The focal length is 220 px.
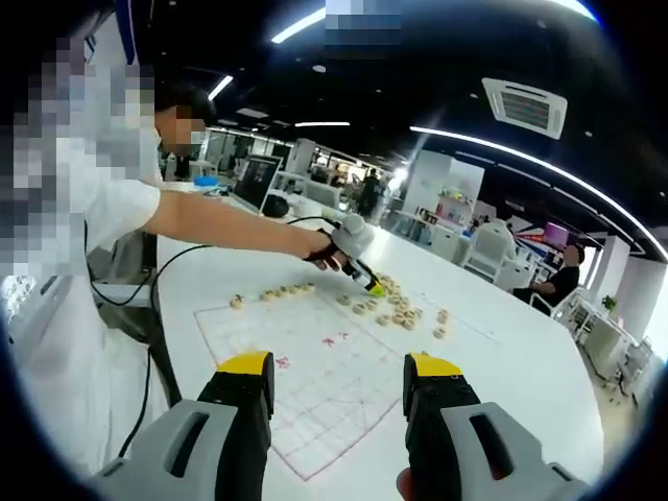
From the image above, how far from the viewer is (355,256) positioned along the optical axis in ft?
1.50

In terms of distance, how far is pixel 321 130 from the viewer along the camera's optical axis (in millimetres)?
4851

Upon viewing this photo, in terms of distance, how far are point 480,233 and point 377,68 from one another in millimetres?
2661

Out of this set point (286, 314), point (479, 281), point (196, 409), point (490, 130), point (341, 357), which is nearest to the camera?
point (196, 409)

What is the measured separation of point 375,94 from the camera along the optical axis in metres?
2.96

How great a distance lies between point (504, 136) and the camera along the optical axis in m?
2.53

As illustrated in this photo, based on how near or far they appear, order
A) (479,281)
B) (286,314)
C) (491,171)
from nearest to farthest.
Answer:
(286,314), (479,281), (491,171)

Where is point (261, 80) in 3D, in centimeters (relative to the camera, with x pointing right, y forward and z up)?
(-144.9, 296.4, 327.5)

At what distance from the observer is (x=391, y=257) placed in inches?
34.11

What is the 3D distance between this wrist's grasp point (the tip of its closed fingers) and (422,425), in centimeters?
7.4

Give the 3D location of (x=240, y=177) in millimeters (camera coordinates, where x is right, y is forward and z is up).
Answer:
(-484, 960, 380)

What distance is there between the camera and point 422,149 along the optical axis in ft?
14.00

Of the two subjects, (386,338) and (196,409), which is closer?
(196,409)

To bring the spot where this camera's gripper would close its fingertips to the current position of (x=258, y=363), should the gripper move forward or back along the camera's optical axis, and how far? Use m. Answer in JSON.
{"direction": "back", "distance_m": 0.040}

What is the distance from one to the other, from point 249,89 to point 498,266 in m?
5.31

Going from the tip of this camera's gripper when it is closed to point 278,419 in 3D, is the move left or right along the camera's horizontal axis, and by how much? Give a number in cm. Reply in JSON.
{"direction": "left", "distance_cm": 7.6}

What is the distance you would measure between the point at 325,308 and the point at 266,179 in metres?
0.63

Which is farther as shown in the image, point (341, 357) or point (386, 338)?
point (386, 338)

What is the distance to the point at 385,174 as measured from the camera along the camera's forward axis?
466.5 centimetres

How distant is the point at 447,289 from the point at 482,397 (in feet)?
1.52

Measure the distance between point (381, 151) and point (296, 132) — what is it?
219.7cm

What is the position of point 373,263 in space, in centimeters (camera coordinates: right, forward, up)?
(11.7, 73.4, -3.0)

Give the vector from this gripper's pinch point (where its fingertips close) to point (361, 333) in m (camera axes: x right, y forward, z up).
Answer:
(0.030, 0.241, -0.084)

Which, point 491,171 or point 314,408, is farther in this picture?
point 491,171

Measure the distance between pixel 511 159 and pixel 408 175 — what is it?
99.56 inches

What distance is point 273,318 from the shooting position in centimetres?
34.2

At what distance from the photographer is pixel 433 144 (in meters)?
4.16
